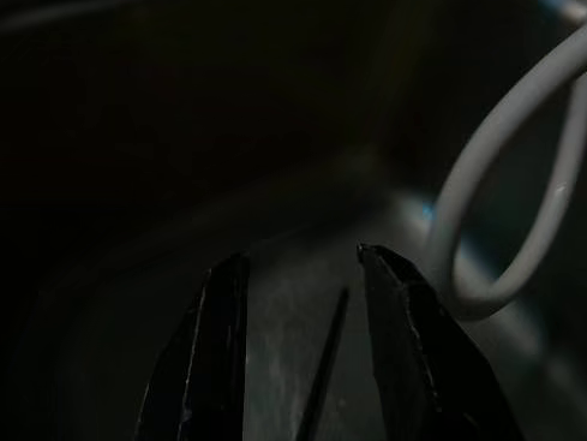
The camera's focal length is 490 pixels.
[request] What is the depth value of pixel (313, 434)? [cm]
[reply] 31 cm
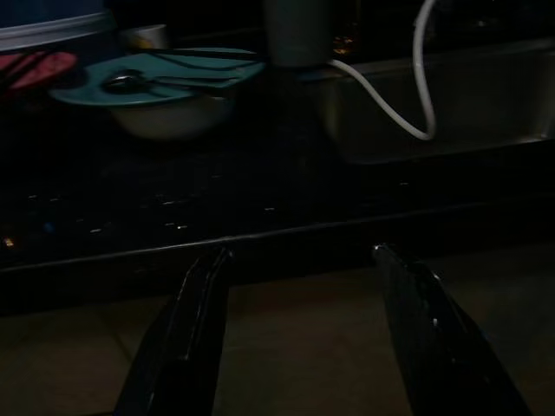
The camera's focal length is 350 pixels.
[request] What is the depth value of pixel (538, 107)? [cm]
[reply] 67 cm
